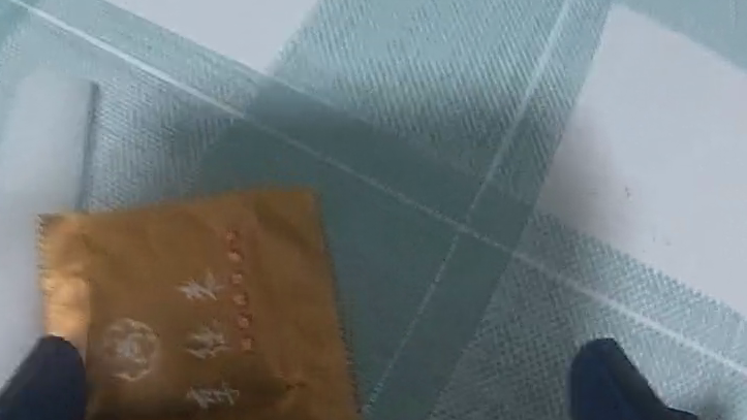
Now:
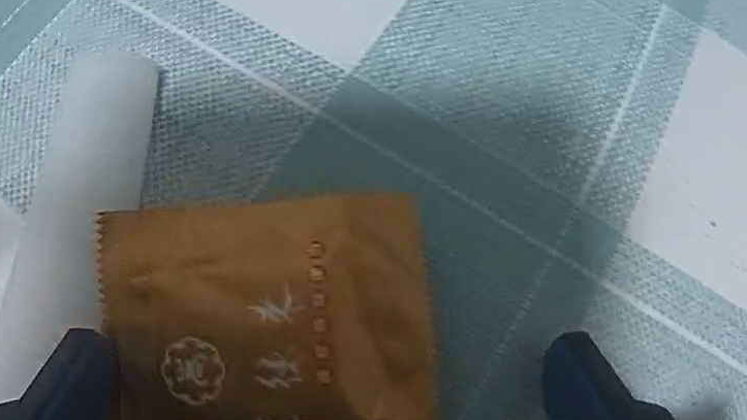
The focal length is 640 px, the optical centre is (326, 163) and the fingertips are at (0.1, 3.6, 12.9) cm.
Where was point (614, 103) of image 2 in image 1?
[522, 84]
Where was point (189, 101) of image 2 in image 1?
[122, 112]
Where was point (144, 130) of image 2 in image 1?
[81, 141]
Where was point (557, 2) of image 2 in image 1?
out of view
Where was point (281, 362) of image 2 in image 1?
[208, 335]
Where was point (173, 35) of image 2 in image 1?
[107, 53]
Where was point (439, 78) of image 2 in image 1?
[350, 74]
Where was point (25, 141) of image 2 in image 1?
out of view
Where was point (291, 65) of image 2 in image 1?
[214, 73]
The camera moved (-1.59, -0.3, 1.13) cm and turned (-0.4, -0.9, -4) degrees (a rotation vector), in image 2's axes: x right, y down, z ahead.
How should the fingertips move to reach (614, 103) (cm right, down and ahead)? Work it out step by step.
Match in image 1: (522, 84)
Lens distortion: too large to triangulate
Depth ≈ 13.9 cm
Right of the camera ≈ 6.8 cm
Down from the camera ≈ -1.4 cm
From the fingertips = (right, down, depth) - fingertips = (6.8, -1.4, 13.9) - (0.1, 3.6, 12.9) = (6.7, -5.0, 1.0) cm
Would the fingertips close on that exact spot? no
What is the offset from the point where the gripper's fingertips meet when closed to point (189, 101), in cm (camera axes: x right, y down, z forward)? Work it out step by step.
Match in image 1: (122, 112)
Lens distortion: too large to triangulate
Depth ≈ 14.1 cm
Right of the camera = (x - centre x) · depth / focal length = (189 - 326) · 14.1 / 640 = -3.0 cm
Down from the camera = (y - centre y) · depth / focal length = (101 - 163) · 14.1 / 640 = -1.4 cm
From the fingertips = (right, down, depth) - fingertips = (-3.0, -1.4, 14.1) - (0.1, 3.6, 12.9) = (-3.1, -5.0, 1.2) cm
Would the fingertips close on that exact spot? no
